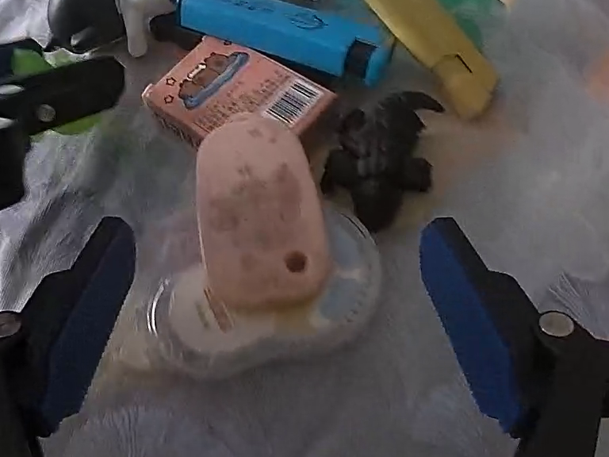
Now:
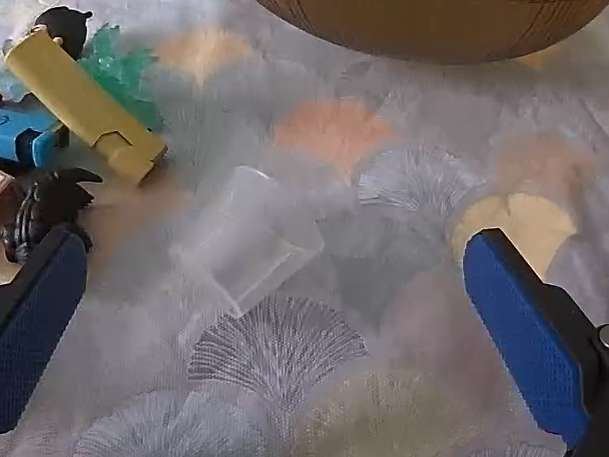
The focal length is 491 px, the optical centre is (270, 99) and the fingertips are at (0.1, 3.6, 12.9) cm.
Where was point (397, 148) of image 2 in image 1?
out of view
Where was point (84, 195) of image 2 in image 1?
[418, 125]
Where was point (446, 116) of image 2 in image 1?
out of view
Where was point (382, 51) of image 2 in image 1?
out of view
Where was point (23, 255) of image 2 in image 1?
[371, 192]
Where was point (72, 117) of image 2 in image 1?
[409, 30]
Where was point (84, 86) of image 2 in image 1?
out of view
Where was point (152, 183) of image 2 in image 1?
[486, 118]
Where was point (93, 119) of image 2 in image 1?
[433, 36]
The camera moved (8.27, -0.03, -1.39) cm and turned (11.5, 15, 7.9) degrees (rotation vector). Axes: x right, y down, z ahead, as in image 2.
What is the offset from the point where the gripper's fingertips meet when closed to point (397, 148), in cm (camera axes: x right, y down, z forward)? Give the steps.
Match in image 1: out of view, so can't triangulate
Estimated depth ≈ 20.8 cm
Right of the camera = (x - centre x) · depth / focal length = (397 - 270) · 20.8 / 491 = 5.4 cm
Down from the camera = (y - centre y) · depth / focal length = (148 - 99) · 20.8 / 491 = 2.1 cm
Offset = (right, down, depth) - fingertips = (5.4, 2.1, 20.8) - (0.1, 3.6, 12.9) = (5.3, -1.5, 7.9) cm
If I closed now, would that point be between the fingertips? no
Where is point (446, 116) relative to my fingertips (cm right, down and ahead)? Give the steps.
Match in image 1: out of view, so can't triangulate
Estimated depth ≈ 22.3 cm
Right of the camera ≈ 8.3 cm
Down from the camera ≈ 0.8 cm
Offset = (right, down, depth) - fingertips = (8.3, 0.8, 22.3) - (0.1, 3.6, 12.9) = (8.2, -2.8, 9.4) cm
If I closed now, would that point be between the fingertips? no
